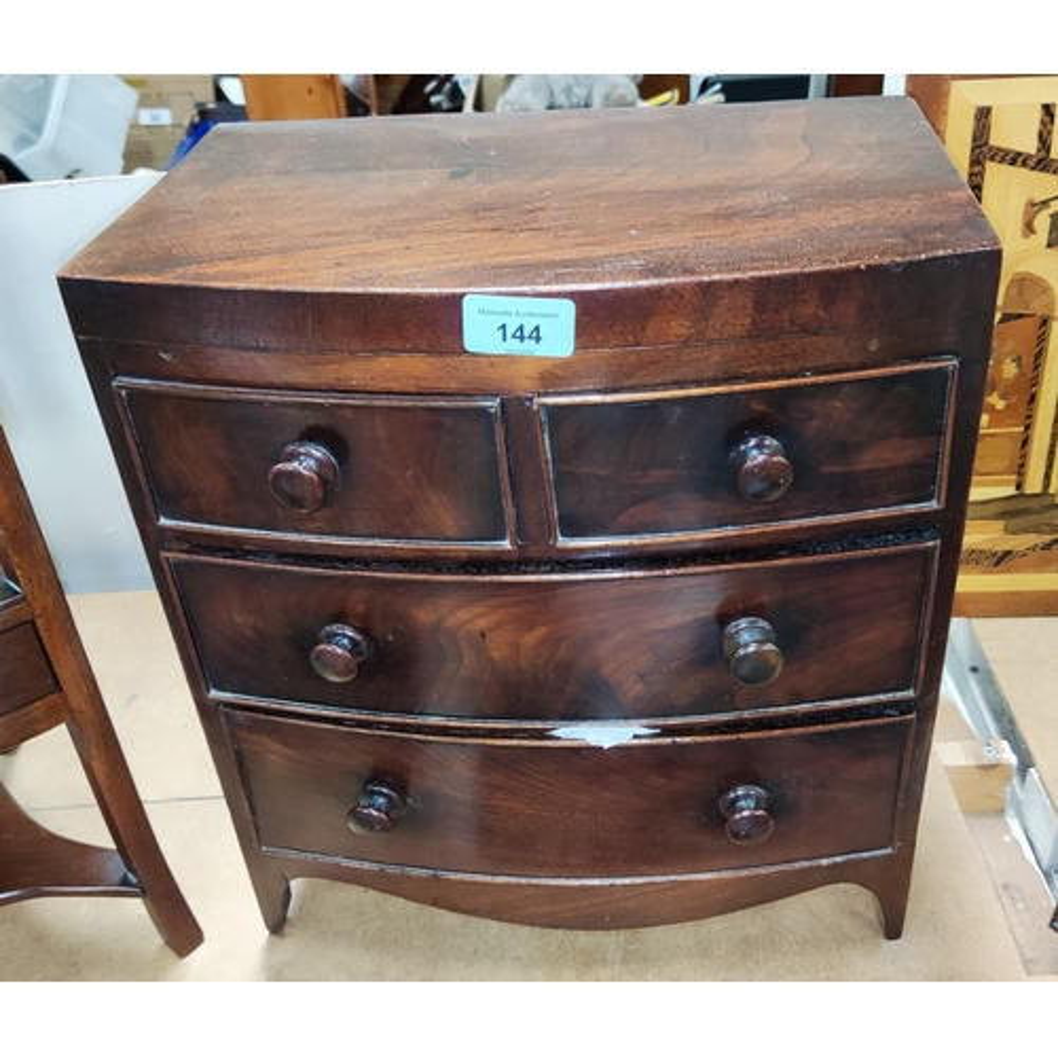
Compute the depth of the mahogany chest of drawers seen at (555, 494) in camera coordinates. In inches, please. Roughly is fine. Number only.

27

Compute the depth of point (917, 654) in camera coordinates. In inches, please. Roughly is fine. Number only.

29

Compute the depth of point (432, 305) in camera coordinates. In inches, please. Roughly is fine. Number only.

25

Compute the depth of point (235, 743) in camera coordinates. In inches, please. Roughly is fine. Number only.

31

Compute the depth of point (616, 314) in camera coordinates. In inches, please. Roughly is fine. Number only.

25

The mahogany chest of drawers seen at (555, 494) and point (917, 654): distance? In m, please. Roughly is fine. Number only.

0.18

